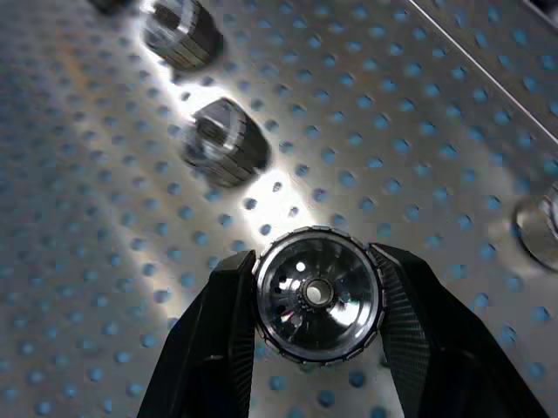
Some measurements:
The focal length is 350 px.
Measured in 3D, the distance from the roller at (317, 295) to the spot at (218, 249) is four inches.
In the depth comparison of the spot at (541, 333) and the roller at (317, 295), the closer one is the roller at (317, 295).
Measured in 3D, the distance from the spot at (486, 97) to the spot at (40, 190) is ten inches.
In this image, the depth of the spot at (378, 91) is roughly seven inches.
